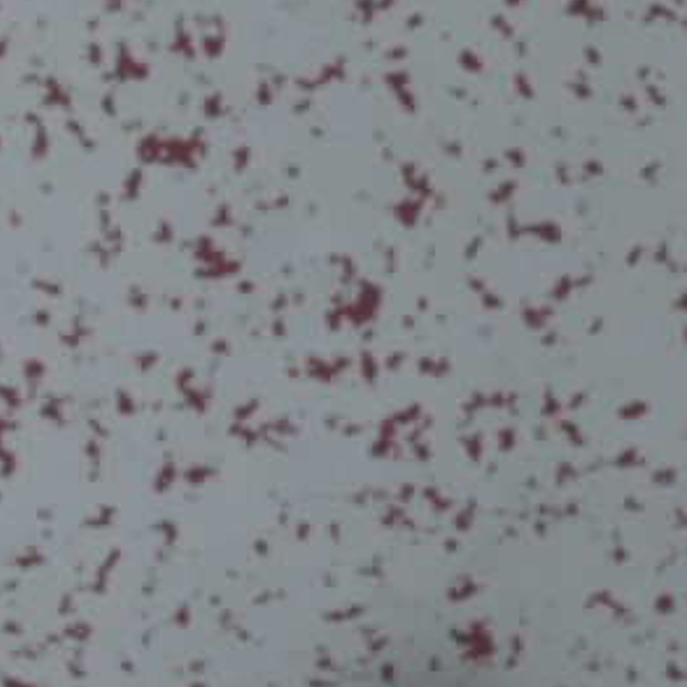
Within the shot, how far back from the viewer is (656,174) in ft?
0.509

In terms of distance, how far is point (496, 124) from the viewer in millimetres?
154

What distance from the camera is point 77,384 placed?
16.1 centimetres

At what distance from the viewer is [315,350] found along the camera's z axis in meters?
0.160

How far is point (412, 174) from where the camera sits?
155 mm
